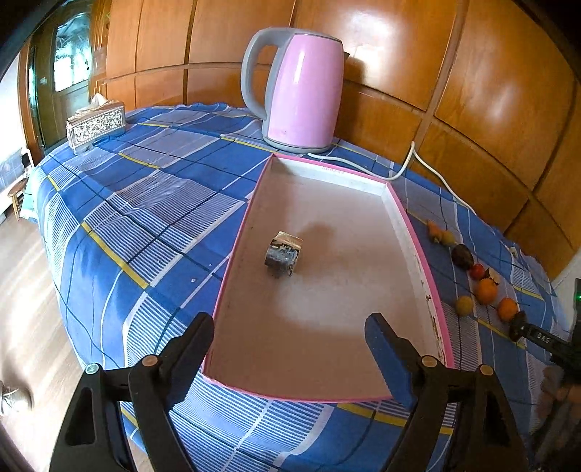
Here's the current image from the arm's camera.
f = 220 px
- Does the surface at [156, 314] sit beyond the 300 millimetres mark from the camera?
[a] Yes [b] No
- [b] No
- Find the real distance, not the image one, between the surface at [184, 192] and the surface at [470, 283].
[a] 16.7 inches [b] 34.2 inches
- [a] 16.7 inches
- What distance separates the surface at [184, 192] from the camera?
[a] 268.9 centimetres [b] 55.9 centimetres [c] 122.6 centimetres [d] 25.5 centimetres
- [d] 25.5 centimetres
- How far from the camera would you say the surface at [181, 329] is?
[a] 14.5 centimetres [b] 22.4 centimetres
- [a] 14.5 centimetres
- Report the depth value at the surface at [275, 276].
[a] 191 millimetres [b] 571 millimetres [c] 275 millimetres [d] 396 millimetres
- [a] 191 millimetres
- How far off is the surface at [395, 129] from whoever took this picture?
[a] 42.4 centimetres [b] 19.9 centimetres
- [a] 42.4 centimetres
